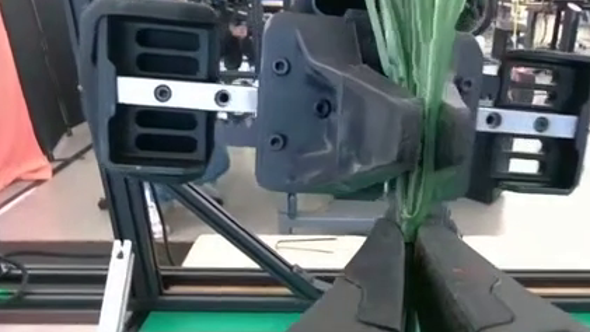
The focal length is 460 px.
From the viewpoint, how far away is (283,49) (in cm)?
13.7

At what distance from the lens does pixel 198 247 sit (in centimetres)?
72.8

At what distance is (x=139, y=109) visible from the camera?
0.501 feet

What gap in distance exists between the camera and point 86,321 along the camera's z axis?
23.55 inches

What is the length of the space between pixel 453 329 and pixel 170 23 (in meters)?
0.128

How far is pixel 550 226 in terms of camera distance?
89.54 inches

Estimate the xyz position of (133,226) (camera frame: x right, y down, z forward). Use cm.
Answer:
(-18.9, 7.2, 56.9)

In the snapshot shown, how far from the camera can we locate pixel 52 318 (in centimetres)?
60.9

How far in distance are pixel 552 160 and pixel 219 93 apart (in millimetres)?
121

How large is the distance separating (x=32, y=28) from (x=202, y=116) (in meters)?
3.573

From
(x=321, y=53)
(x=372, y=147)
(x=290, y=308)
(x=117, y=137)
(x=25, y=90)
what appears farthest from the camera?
(x=25, y=90)

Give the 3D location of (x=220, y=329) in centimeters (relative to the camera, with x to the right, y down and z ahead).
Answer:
(-8.8, 20.0, 56.7)

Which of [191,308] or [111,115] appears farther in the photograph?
[191,308]

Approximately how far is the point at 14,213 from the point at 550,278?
2788mm

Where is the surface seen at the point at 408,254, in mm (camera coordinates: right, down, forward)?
(22, 17, 86)

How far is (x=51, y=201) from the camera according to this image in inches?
109.21

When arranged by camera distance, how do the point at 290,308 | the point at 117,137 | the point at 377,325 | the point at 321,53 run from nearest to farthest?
the point at 377,325 < the point at 321,53 < the point at 117,137 < the point at 290,308

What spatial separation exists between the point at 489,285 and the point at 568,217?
107.21 inches

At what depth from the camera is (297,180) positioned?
14.2 centimetres

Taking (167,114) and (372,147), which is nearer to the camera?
(372,147)

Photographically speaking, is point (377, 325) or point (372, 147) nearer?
point (377, 325)

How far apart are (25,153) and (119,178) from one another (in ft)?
9.502

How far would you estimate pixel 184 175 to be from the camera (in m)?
0.155
